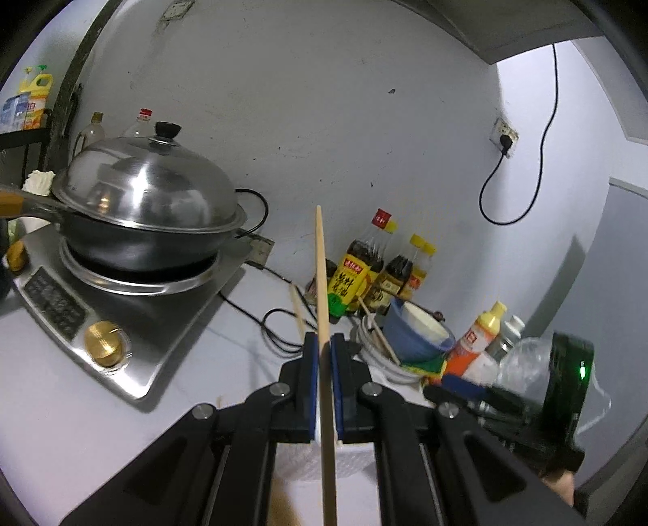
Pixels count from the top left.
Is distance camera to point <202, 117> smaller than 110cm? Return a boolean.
true

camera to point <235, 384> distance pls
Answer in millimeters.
297mm

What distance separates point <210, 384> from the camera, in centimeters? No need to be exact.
28cm

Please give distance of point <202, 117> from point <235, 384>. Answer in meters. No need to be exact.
0.58m

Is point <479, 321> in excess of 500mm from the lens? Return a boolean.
false

